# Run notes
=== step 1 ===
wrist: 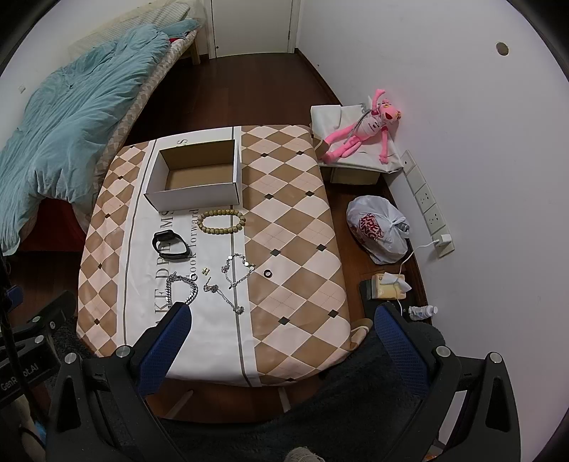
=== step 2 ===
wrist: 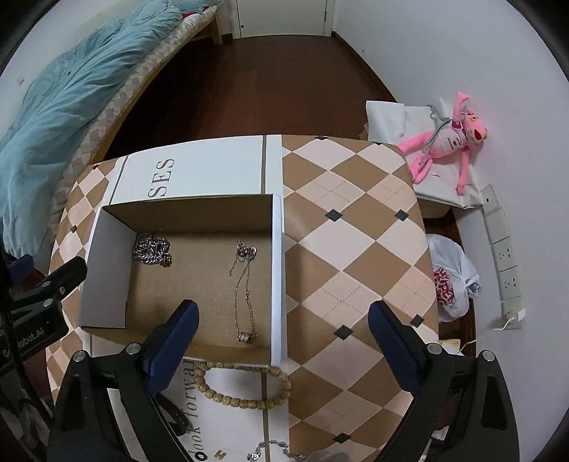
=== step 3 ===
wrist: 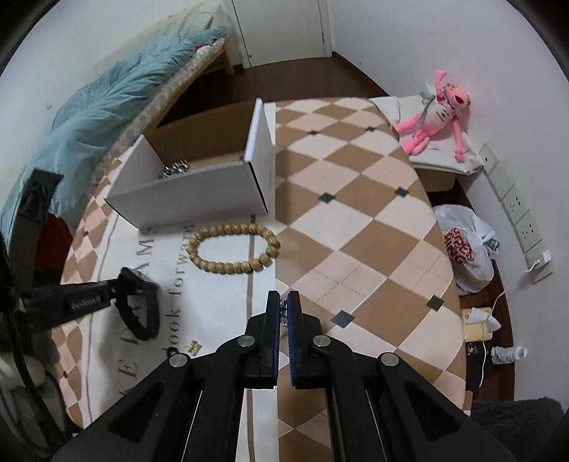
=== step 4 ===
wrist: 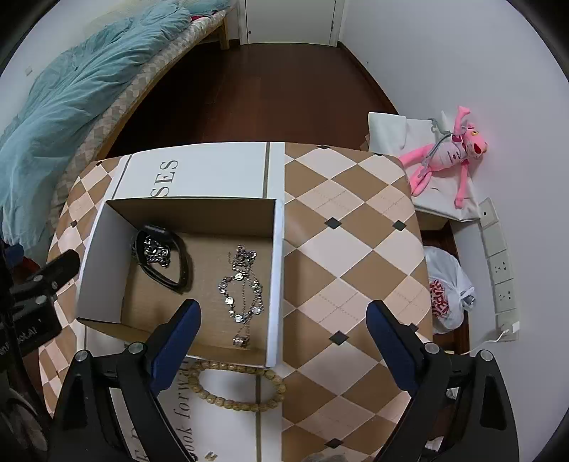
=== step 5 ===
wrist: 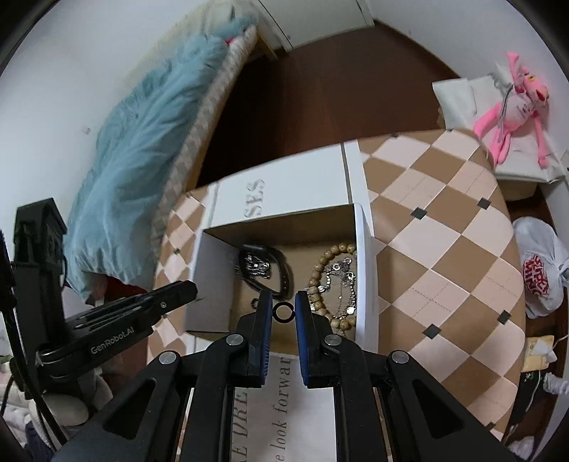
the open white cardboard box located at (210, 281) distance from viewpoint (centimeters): 24.8
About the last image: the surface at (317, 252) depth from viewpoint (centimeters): 24.3
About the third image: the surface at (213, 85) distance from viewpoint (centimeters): 163.0
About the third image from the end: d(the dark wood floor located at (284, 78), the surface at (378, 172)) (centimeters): 174.4
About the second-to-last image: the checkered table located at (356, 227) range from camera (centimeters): 23.6
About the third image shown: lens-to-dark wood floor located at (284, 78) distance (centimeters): 143.1
